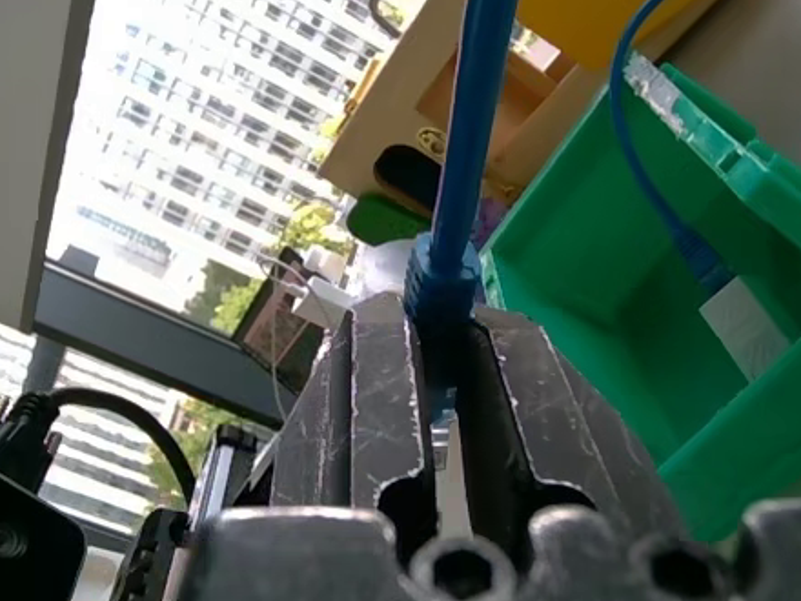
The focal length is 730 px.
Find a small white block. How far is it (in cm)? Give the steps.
Location: (743, 317)
Edges: (725, 345), (766, 312)
Size in the image = √((766 - 725)² + (345 - 312)²) = 53 px
Real size ≈ 1.7 cm
Distance from the camera = focal length · real size / size in the image = 730 · 1.7 / 53 = 23.4 cm
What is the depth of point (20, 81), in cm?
79.1
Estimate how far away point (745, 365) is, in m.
0.240
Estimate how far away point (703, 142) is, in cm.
22.8
